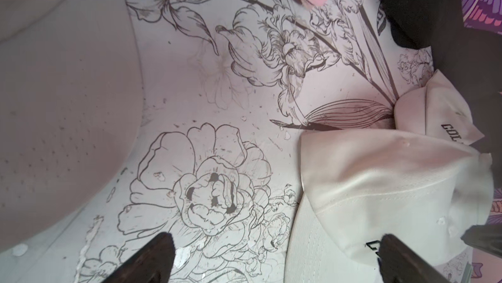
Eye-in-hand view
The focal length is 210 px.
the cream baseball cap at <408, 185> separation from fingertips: 12.4 centimeters
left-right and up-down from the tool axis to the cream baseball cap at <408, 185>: 10.2 centimeters to the right and 2.6 centimeters down
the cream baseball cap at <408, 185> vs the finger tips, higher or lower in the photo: higher
